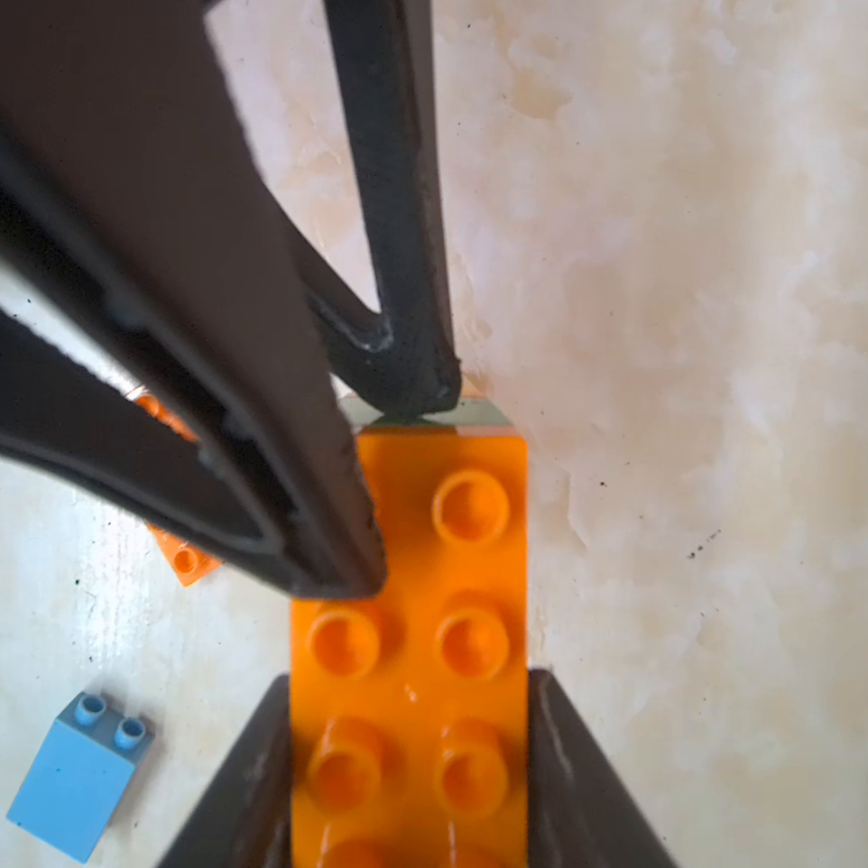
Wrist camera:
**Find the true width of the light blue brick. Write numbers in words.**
Three centimetres

